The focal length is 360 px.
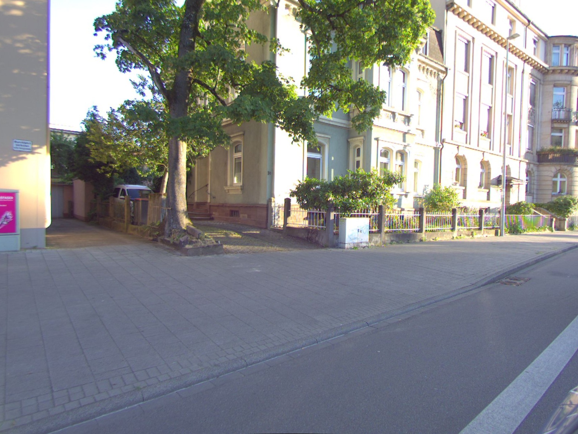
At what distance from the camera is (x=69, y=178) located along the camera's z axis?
26794 mm

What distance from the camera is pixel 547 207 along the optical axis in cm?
2661

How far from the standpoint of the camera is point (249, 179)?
15.5 metres

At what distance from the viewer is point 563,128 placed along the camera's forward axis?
105 ft

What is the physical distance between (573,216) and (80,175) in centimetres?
3307

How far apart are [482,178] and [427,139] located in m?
9.42

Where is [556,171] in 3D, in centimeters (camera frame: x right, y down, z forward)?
(2346, -382, 3110)

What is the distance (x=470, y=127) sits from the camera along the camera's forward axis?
78.3 feet

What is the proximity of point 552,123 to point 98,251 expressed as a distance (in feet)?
122

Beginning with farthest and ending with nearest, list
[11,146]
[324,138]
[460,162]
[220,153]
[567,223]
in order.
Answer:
1. [567,223]
2. [460,162]
3. [220,153]
4. [324,138]
5. [11,146]

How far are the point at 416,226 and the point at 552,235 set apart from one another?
9.88 m

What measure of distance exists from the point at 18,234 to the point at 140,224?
4.81m

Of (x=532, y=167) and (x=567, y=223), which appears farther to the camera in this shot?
(x=532, y=167)

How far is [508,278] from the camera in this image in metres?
8.45

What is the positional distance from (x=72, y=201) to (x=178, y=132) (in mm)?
20691

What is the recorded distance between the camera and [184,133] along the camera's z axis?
29.1 feet

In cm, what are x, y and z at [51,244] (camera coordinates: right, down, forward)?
(-635, 71, 969)

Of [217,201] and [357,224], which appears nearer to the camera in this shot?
[357,224]

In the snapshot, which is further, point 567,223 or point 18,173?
point 567,223

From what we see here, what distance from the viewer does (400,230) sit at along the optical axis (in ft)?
46.6

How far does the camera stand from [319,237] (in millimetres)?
11876

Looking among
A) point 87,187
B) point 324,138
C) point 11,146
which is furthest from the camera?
point 87,187

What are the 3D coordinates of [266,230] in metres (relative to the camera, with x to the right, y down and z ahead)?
(-0.83, 0.49, 13.63)
